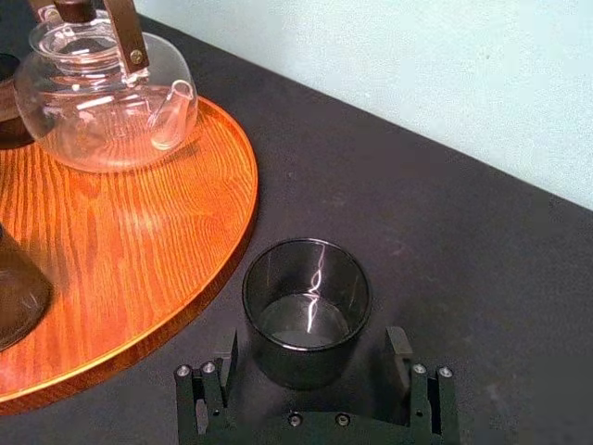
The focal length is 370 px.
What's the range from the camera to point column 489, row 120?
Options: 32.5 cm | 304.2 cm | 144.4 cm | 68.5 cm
32.5 cm
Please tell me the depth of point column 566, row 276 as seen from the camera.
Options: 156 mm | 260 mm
260 mm
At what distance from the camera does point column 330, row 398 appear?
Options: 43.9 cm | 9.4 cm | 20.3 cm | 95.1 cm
20.3 cm
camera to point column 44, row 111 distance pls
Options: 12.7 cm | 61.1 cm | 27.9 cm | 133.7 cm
27.9 cm
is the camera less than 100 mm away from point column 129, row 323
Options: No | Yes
No
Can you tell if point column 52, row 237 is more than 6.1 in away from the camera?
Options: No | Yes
Yes
